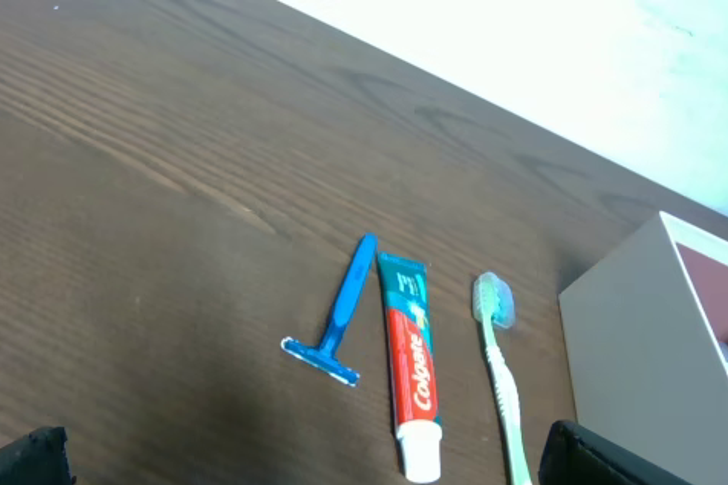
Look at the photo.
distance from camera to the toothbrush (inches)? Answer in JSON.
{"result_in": 12.7}
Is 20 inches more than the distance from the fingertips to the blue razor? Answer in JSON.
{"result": true}
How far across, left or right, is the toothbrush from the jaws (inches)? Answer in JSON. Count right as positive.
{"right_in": 5.1}
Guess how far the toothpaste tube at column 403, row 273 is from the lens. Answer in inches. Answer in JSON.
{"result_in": 12.6}
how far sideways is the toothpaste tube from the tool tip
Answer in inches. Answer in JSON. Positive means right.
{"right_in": 2.7}
